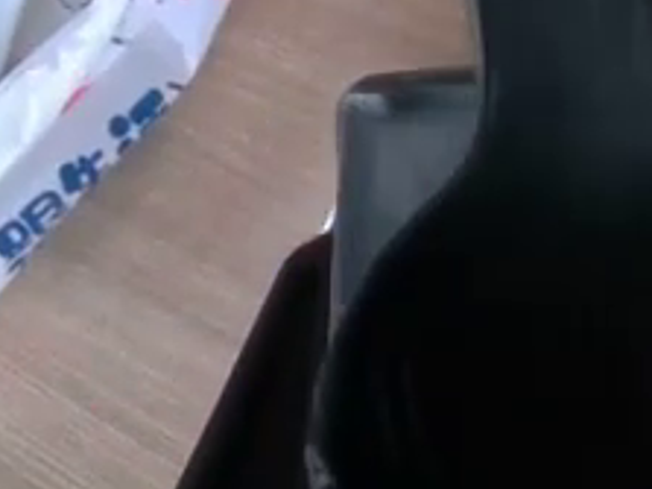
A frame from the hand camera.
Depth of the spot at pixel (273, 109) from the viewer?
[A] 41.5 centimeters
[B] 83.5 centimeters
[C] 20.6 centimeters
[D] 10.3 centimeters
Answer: A
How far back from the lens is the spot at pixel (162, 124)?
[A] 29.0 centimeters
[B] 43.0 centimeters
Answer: B
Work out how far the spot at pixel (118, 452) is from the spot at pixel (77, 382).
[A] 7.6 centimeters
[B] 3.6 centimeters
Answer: B
